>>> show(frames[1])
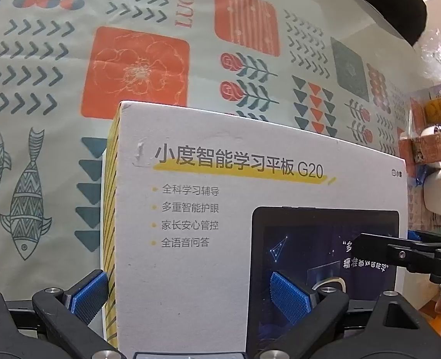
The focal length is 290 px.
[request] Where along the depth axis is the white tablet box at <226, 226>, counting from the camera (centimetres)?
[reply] 13.7cm.
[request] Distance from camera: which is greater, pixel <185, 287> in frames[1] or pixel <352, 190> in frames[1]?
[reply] Pixel <352, 190> in frames[1].
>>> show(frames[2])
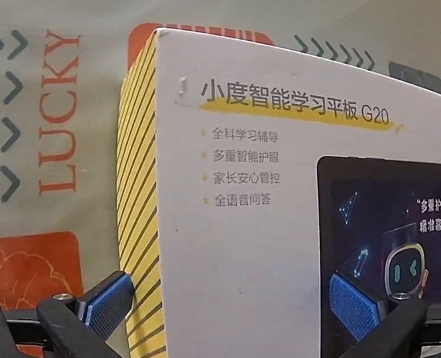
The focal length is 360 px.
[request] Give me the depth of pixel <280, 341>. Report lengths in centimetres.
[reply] 13.7cm.
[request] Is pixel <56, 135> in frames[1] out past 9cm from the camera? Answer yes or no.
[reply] Yes.
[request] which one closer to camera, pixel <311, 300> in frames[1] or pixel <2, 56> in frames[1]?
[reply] Pixel <311, 300> in frames[1].
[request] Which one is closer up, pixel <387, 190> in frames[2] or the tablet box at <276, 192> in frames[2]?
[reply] The tablet box at <276, 192> in frames[2].
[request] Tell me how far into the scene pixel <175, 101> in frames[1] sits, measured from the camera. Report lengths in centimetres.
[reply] 27.3cm.
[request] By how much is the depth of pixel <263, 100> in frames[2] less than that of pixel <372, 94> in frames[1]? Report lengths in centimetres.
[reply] 34.0cm.
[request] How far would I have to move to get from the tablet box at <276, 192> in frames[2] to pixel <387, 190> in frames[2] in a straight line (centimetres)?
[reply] 6.9cm.
